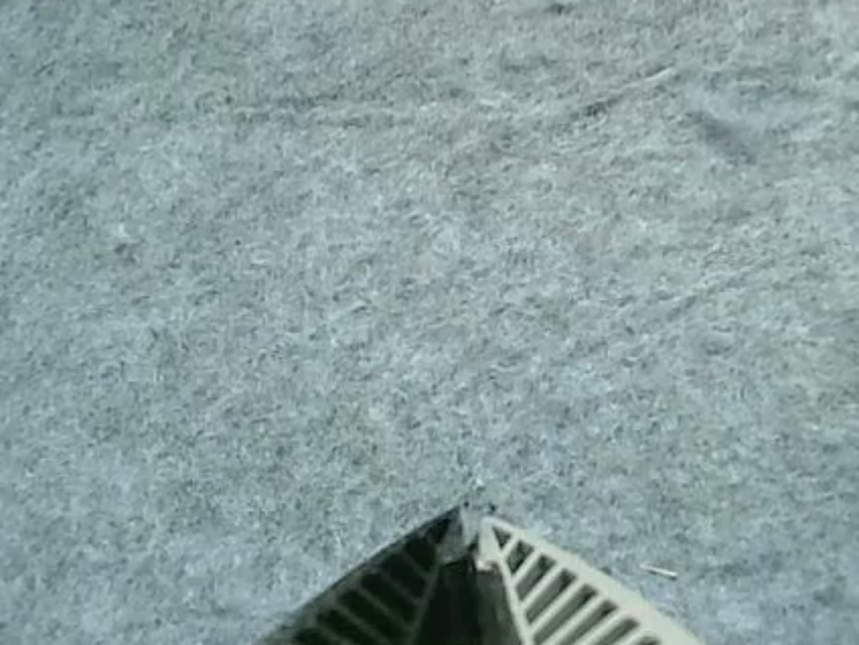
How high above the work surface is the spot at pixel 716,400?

It's 0.0 cm up.

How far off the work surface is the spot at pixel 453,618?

It's 3.5 cm up.

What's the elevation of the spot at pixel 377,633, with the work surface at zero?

It's 5.5 cm up.

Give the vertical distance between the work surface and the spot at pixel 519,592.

It's 4.4 cm up.

